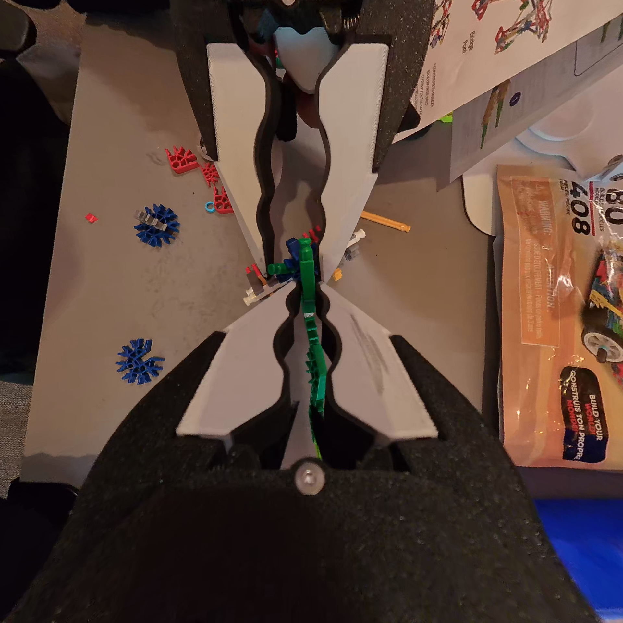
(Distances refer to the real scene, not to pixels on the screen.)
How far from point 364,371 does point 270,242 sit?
0.094 m

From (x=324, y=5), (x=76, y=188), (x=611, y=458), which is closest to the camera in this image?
(x=324, y=5)

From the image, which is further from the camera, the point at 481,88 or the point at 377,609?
the point at 481,88

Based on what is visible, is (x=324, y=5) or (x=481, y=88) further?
(x=481, y=88)

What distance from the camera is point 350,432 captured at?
71 mm

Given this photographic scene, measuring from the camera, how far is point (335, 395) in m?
0.073

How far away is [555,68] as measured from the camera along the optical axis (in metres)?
0.135

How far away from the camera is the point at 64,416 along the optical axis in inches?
8.75

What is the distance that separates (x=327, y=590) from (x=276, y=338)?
0.065m

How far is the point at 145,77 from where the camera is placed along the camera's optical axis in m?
0.256

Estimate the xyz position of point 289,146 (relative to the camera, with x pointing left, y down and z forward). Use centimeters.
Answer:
(2.0, -15.6, 24.7)

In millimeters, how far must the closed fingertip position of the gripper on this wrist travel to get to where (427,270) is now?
131

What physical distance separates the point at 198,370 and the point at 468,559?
7.4cm

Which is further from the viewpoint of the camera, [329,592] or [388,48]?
[388,48]

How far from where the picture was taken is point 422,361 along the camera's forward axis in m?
0.085

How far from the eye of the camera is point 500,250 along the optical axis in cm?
22.4

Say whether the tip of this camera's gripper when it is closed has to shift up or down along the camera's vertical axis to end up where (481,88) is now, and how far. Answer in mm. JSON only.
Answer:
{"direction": "up", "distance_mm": 94}

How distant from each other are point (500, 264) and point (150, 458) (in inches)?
10.45

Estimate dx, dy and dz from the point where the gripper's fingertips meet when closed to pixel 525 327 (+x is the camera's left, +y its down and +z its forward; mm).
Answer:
(-165, 28, 49)

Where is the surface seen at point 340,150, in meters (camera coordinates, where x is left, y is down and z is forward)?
(-0.012, -0.069, 0.112)

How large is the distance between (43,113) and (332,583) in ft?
1.688

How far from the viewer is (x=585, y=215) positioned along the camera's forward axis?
0.225 metres

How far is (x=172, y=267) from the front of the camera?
0.236 meters

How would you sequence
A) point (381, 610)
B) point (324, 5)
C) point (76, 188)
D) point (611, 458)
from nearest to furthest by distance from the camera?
point (381, 610) < point (324, 5) < point (611, 458) < point (76, 188)

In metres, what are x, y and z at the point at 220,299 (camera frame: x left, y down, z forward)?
(0.081, -0.011, 0.232)

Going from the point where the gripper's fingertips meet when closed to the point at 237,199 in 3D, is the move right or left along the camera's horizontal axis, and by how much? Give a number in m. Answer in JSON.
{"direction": "left", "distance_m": 0.037}

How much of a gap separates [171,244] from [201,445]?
225mm
